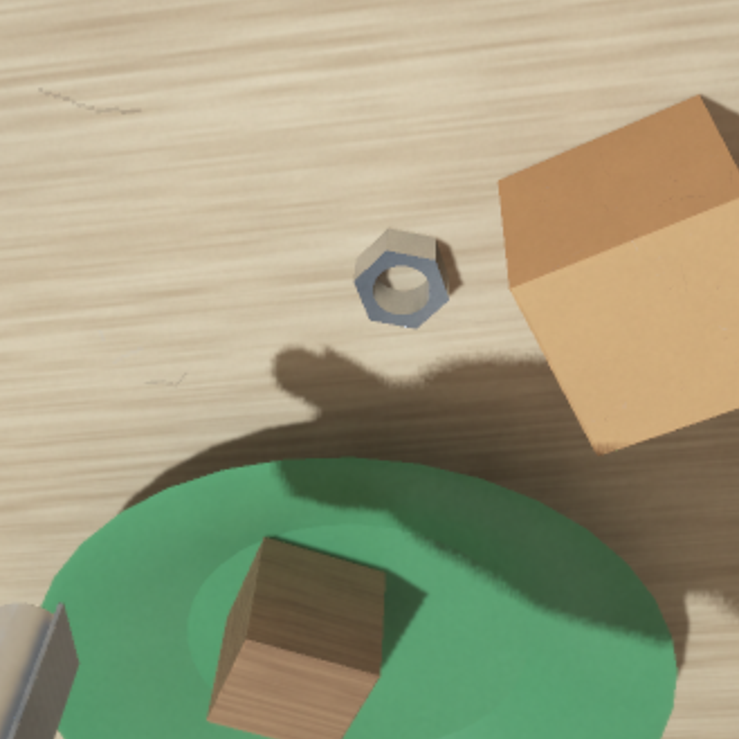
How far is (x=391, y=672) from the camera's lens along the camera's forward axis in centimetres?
27.7

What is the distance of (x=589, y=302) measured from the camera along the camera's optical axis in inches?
6.55

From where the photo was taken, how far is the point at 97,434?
23.9cm

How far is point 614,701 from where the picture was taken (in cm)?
26.4

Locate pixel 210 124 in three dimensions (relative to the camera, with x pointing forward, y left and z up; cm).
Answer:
(19.3, 2.9, 4.4)

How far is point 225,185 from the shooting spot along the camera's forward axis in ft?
0.66

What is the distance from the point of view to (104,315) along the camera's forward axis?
0.22 m

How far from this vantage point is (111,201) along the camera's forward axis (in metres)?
0.20

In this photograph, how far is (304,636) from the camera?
0.756 ft

